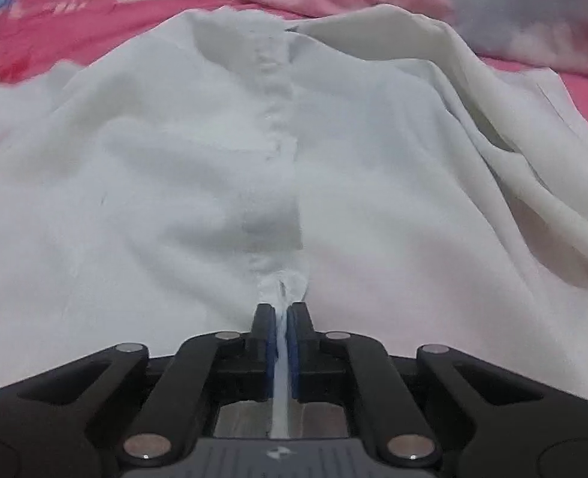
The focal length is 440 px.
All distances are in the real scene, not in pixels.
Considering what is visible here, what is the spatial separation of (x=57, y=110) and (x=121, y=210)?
94 mm

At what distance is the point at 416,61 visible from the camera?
0.283 metres

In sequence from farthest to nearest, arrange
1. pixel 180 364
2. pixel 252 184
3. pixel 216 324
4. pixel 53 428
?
pixel 252 184
pixel 216 324
pixel 180 364
pixel 53 428

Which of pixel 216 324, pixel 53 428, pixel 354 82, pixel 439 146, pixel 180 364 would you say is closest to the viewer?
pixel 53 428

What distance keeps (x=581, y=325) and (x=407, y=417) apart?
4.52 inches

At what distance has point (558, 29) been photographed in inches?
12.28

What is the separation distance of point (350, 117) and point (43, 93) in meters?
0.222

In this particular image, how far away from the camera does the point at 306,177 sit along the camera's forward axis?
0.721ft

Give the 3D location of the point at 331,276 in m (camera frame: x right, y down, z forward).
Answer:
(0.015, 0.015, 0.175)

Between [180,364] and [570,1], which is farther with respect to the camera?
[570,1]

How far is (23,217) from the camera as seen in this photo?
188mm

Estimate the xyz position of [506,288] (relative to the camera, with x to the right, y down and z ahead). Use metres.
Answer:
(0.081, 0.020, 0.155)

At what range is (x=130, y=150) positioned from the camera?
0.224m

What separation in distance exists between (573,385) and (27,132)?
0.938 feet

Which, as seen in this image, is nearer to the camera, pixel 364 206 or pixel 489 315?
pixel 489 315

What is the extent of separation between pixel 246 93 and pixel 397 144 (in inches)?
3.88

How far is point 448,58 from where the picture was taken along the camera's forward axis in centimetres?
26.7

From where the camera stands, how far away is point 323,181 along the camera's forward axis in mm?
218

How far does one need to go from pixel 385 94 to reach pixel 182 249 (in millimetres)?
169

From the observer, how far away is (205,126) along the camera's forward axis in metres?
0.248

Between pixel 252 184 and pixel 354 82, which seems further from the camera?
pixel 354 82

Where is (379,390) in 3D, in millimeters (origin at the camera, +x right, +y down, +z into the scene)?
(15, 27, 74)

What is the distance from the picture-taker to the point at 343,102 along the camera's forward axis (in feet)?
0.862
